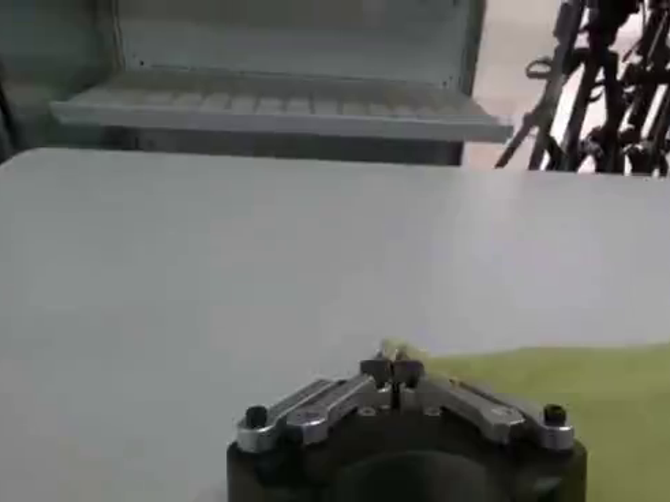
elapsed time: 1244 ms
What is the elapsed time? 1244 ms
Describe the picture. A robot gripper with metal fingers is over a pale table with yellow-green fabric on it, with a grey shelf and black stands or tripods in the background.
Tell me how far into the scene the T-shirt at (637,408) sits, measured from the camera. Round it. ~21cm
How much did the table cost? I can't tell the table's price from a photo.
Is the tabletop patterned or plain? The tabletop looks plain, with no clear pattern.
